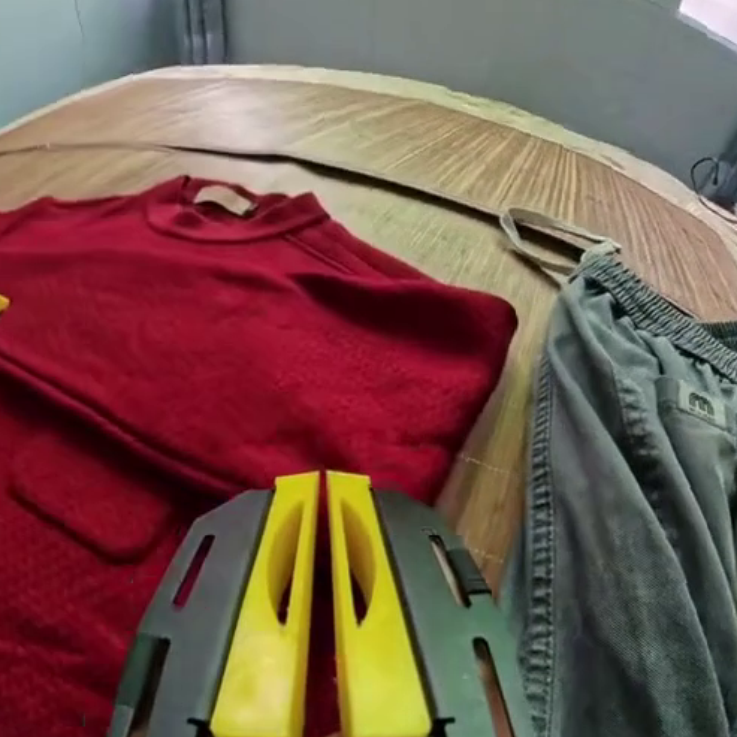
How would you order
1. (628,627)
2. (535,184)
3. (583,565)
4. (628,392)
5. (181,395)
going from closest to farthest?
(628,627)
(583,565)
(628,392)
(181,395)
(535,184)

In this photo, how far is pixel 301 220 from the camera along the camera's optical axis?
394 mm

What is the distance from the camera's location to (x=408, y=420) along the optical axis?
24.0cm

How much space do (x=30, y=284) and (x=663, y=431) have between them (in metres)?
0.473

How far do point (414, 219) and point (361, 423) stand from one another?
30.2cm

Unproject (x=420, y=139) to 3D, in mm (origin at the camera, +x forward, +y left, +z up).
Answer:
(685, -92, 392)

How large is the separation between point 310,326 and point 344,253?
105mm

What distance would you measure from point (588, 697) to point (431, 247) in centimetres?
38.8

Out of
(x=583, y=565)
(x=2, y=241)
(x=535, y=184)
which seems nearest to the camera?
(x=583, y=565)

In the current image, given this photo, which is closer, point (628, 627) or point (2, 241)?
point (628, 627)

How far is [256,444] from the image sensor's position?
0.221 m

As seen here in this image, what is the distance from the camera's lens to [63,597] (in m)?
0.144

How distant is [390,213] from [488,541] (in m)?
0.367

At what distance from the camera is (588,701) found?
0.361ft

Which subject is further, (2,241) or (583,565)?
(2,241)

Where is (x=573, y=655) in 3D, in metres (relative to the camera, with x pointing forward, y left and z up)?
(0.129, -0.087, -0.106)

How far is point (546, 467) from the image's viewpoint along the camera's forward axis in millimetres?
215

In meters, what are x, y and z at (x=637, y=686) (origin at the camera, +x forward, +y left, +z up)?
(0.101, -0.101, -0.101)

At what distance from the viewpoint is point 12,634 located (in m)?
0.124

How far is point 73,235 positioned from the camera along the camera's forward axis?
1.250 feet

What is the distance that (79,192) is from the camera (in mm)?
477
